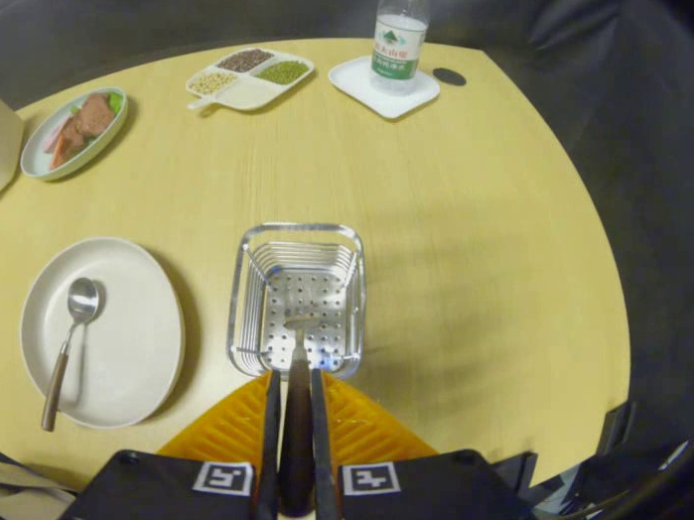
How far from the camera would you say the point at 128,386 is? 230mm.
Estimate how far from the lens the point at 275,201 is. 321mm.
Depth estimate for the point at 68,365, please. 225mm.
Please tell me the depth of the point at 461,365 as seen from the camera. 266mm.
Is it the point at 469,78 or the point at 407,416 that's closer to the camera? The point at 407,416.
Between the point at 128,386 and the point at 56,313, what's the distance? 131mm.
Find the distance between the point at 56,313 and the camera. 241mm.
